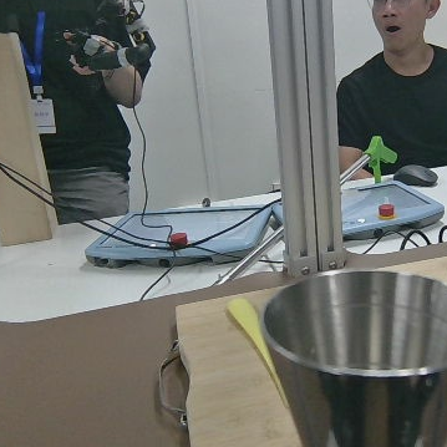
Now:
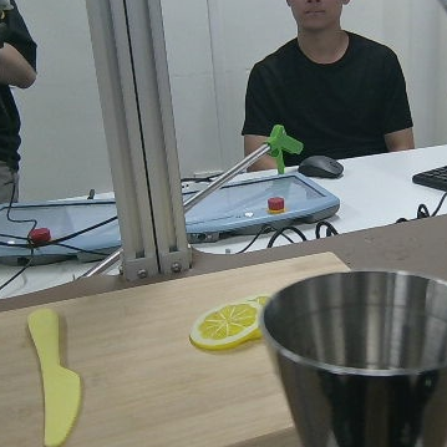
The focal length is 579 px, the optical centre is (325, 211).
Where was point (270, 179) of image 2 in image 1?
[369, 188]
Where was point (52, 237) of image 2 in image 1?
[189, 240]
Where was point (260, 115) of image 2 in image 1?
[349, 127]
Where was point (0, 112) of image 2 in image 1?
[117, 128]
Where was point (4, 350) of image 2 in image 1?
[216, 332]
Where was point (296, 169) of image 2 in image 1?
[393, 178]
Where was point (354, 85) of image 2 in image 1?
[440, 96]
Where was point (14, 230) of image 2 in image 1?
[152, 235]
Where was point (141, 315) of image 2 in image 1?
hidden
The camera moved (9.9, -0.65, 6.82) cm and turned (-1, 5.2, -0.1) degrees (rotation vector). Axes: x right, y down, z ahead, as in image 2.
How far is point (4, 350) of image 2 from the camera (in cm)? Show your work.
Match in image 1: (216, 332)
Lens distortion: small
Corrected for the turn = (216, 332) rotated by (1, -5.2, 0.1) degrees = (161, 324)
Disparity in x = 161 - 4 = 157 px
Pixels from centre = 161 - 325 = -164 px
Depth = (focal length * move right - pixels from centre * move ahead) / disparity = (579 * 9.9 - (-164) * 6.82) / 157 = (5732.1 - (-1118.48)) / 157 = 6850.58 / 157 = 43.6 cm
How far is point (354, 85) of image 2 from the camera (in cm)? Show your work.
Match in image 1: (440, 96)
Lens distortion: small
Corrected for the turn = (440, 96) rotated by (1, -5.2, 0.1) degrees = (387, 87)
Disparity in x = 387 - 354 = 33 px
Pixels from centre = 387 - 325 = 62 px
Depth = (focal length * move right - pixels from centre * move ahead) / disparity = (579 * 9.9 - 62 * 6.82) / 33 = (5732.1 - 422.84) / 33 = 5309.26 / 33 = 160.9 cm
